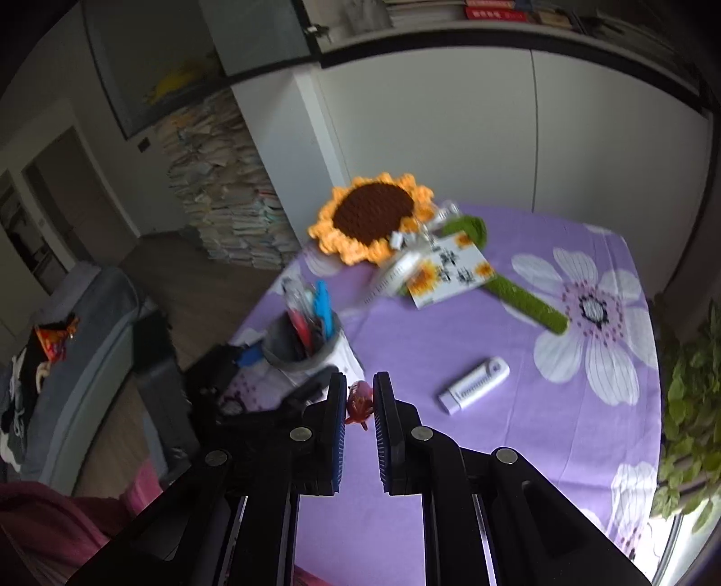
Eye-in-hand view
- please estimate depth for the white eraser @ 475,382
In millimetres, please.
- Approximately 247mm
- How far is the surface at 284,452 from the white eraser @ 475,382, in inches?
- Approximately 8.8in
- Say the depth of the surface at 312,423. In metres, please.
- Approximately 0.088m
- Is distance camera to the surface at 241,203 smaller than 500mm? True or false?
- False
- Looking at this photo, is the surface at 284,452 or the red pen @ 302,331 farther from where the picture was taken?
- The red pen @ 302,331
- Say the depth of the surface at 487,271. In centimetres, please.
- Approximately 31.1cm
